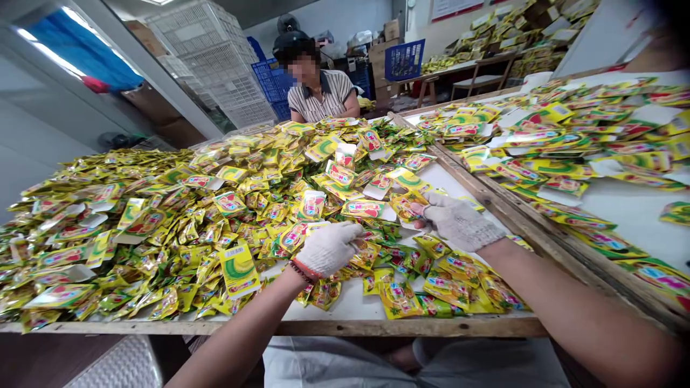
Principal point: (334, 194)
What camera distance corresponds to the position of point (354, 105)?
1010mm

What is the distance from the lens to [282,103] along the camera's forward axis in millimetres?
1826

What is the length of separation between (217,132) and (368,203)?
8.645ft

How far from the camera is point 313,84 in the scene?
94.0cm

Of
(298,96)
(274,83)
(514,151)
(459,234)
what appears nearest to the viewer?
(459,234)

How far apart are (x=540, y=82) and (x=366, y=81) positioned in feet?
11.872

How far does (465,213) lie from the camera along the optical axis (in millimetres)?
238

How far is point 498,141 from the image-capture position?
0.458 meters

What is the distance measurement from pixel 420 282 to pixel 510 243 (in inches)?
6.31

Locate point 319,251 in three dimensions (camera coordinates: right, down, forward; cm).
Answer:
(-2.2, 11.0, 24.7)

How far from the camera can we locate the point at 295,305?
31.4cm

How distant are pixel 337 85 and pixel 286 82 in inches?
38.32

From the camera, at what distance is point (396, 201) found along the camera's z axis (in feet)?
0.969

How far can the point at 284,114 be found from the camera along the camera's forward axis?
186.9 centimetres

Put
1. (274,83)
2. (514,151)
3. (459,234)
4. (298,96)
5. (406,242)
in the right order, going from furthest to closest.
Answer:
(274,83), (298,96), (514,151), (406,242), (459,234)

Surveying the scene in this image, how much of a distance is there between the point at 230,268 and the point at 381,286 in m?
0.298

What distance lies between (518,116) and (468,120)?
5.33 inches

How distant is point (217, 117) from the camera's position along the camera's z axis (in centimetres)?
258.3

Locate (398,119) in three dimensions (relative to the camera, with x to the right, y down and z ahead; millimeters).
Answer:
(331, -519, 875)

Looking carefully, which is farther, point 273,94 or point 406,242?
point 273,94

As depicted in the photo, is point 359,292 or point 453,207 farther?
point 359,292

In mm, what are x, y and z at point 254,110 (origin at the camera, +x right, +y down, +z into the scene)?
(-927, -1305, 1962)

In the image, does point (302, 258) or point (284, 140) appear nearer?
point (302, 258)
